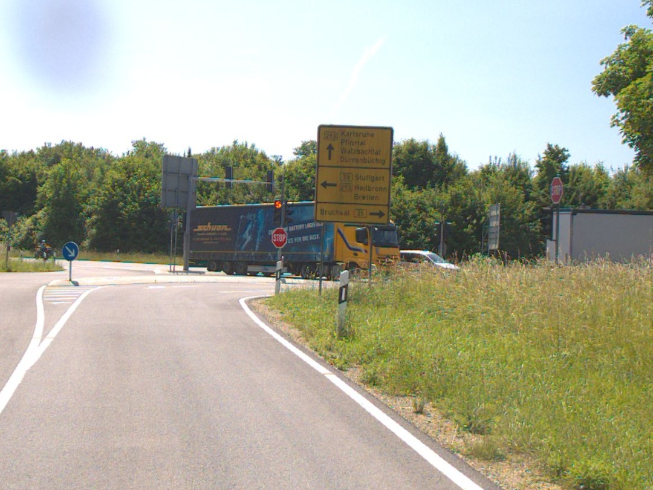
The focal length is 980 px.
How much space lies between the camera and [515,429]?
784 cm

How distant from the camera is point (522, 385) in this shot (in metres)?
10.9

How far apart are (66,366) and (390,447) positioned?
4.90 m

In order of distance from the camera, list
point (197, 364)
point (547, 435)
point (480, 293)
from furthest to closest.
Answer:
point (480, 293)
point (197, 364)
point (547, 435)

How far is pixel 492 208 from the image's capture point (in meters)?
76.7

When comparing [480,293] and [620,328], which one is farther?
[480,293]

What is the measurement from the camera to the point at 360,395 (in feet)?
30.7

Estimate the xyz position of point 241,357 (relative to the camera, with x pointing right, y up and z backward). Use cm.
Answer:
(-106, -133, -1211)

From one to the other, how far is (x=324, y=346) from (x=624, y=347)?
4004mm

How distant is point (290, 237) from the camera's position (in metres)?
55.3

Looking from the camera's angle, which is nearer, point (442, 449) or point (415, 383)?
point (442, 449)

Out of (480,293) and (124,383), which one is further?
(480,293)

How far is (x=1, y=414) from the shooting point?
7.89 m

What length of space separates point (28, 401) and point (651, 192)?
1792 centimetres

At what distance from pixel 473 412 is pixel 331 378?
2275 millimetres

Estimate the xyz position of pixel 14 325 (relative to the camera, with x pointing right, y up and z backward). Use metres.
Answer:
(-5.06, -1.25, -15.53)

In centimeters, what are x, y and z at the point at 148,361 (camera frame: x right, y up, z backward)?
(-209, -131, -1139)

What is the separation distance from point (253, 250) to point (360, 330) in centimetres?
4298

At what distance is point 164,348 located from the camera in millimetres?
12943

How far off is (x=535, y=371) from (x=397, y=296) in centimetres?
1058

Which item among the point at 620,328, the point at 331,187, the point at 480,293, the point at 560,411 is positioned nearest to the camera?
the point at 560,411

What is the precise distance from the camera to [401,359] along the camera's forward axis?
11.7m

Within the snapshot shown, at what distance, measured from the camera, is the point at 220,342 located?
1392 cm
